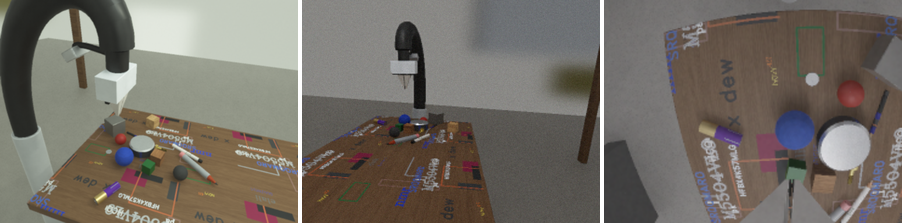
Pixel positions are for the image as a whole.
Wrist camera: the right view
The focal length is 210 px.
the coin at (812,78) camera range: 300 mm
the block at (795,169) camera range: 316 mm
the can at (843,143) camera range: 285 mm
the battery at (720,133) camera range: 327 mm
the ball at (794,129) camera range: 271 mm
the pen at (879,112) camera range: 288 mm
